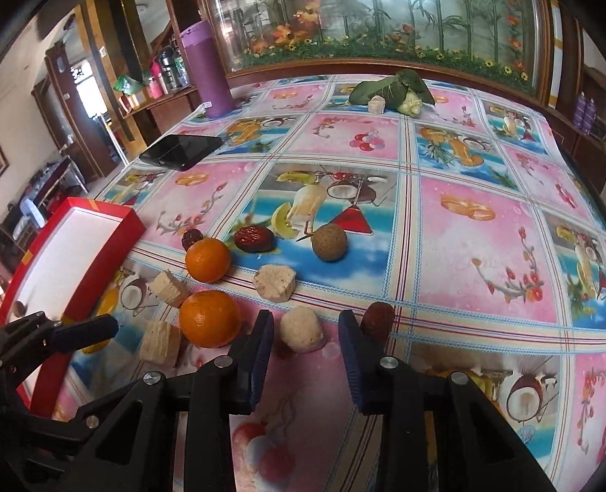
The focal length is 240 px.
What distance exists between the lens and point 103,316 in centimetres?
11.7

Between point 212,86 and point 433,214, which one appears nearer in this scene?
point 433,214

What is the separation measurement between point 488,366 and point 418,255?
8.6 centimetres

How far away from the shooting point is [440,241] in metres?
0.149

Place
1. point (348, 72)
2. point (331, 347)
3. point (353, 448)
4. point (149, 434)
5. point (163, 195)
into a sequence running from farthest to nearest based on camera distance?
point (348, 72)
point (163, 195)
point (331, 347)
point (353, 448)
point (149, 434)

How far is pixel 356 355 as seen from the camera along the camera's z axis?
8.1 centimetres

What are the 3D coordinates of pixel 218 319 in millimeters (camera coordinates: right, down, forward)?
(-42, 36, 109)

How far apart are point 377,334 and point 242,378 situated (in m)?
0.068

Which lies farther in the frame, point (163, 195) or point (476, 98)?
point (476, 98)

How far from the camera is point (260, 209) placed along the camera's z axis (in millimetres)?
197

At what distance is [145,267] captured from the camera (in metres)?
0.176

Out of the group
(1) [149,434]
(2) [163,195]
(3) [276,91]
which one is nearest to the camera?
(1) [149,434]

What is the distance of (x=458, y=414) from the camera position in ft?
0.150

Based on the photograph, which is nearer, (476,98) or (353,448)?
(353,448)

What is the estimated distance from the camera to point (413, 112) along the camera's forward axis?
27.7cm

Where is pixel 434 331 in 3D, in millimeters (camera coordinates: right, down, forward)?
(73, 47, 112)

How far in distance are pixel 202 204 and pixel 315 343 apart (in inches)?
6.83

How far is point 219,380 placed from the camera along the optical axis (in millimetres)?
65

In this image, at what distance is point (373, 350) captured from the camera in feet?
0.275

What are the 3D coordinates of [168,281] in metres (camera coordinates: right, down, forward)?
(-0.084, 0.021, 0.133)

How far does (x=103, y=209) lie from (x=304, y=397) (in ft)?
1.003

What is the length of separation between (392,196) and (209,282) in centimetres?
15.3

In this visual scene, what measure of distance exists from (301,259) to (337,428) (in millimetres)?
105
